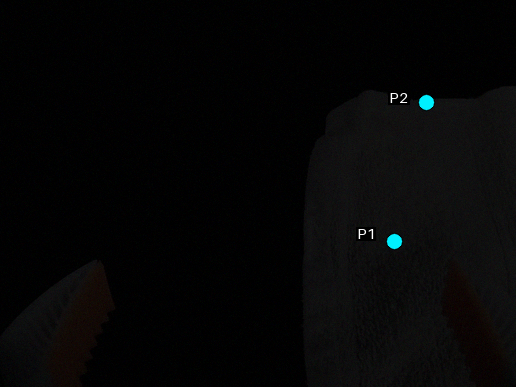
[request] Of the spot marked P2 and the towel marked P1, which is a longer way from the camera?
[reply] spot marked P2
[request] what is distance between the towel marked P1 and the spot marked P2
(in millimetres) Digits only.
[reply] 73
